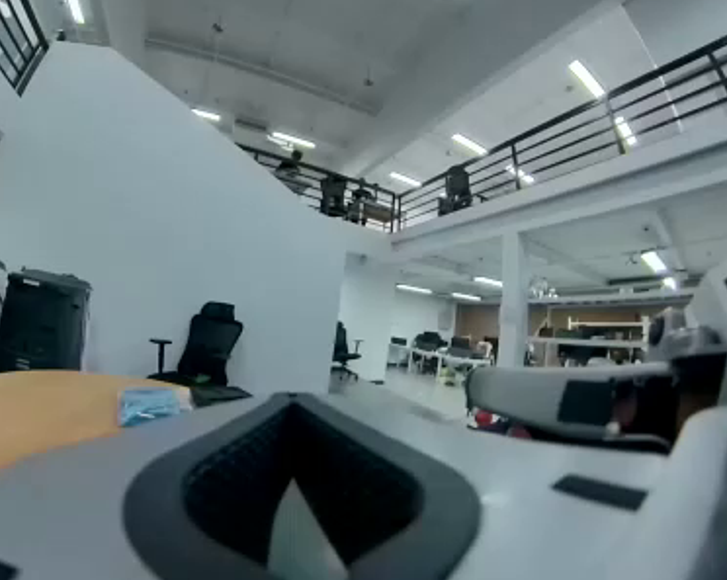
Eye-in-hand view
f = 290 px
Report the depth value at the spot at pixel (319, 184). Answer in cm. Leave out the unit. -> 540.3
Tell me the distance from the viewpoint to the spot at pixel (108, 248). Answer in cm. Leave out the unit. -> 189.0
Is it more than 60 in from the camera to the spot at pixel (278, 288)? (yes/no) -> Yes.
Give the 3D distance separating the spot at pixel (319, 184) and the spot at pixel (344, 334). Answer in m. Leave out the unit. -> 2.895
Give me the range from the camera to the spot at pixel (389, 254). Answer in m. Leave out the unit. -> 5.323
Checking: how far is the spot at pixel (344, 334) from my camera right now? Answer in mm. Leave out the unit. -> 5354
